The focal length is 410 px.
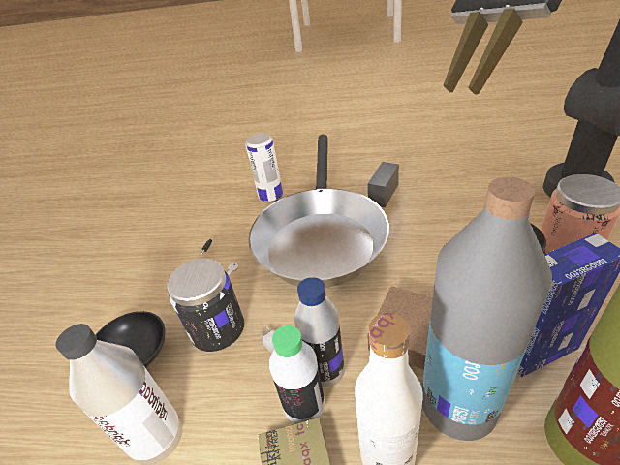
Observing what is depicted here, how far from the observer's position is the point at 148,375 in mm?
437

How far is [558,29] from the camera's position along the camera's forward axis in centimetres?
143.9

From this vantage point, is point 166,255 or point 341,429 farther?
point 166,255

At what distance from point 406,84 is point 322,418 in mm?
1033

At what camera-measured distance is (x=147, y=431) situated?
0.438 meters

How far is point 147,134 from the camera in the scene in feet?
3.867

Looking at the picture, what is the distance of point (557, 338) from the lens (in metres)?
0.471

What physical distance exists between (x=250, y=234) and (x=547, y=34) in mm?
1361

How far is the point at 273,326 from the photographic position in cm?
60.5

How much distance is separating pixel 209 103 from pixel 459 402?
1.169 meters

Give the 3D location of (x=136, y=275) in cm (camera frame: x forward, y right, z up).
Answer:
(72.6, -31.0, -7.7)

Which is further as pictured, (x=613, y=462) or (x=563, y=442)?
(x=563, y=442)

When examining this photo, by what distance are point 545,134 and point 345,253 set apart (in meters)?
0.584

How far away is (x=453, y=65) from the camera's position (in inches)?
19.88

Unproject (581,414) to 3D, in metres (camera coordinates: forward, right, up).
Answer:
(0.375, 0.251, -0.167)

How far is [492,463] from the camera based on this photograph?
0.434 m

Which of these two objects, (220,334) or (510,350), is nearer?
(510,350)
